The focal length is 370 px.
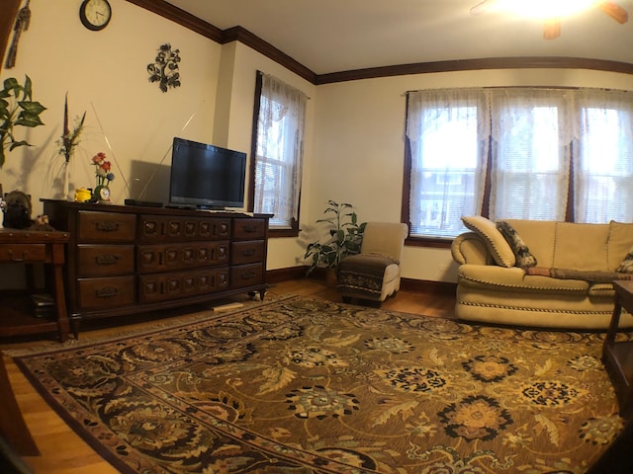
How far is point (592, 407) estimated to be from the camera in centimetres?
175

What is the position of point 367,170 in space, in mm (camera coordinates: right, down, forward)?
(677, -888, 4977)

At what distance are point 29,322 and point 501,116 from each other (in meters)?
4.76

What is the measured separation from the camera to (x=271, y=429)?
1.47 m

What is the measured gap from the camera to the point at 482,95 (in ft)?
14.4

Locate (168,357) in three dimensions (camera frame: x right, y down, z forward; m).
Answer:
(-0.84, 0.69, 2.12)

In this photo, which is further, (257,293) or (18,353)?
(257,293)

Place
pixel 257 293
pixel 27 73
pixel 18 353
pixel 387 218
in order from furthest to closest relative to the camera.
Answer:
pixel 387 218 → pixel 257 293 → pixel 27 73 → pixel 18 353

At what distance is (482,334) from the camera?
292 cm

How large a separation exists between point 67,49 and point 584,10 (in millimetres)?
4135

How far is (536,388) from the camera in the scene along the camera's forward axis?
76.9 inches

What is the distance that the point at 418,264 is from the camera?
4680 millimetres

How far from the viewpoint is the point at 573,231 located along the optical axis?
358 centimetres

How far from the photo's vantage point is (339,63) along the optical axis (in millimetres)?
4754

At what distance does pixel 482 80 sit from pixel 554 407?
12.6ft

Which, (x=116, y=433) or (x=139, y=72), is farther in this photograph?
(x=139, y=72)

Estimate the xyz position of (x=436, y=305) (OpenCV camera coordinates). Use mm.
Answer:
(1260, 721, 3922)

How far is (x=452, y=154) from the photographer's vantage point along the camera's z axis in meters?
4.52

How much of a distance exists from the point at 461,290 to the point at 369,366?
144cm

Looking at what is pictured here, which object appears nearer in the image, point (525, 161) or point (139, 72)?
point (139, 72)

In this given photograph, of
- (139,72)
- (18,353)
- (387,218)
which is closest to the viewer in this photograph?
(18,353)

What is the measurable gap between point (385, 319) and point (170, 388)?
6.30 ft

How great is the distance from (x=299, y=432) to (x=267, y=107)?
3.68 m
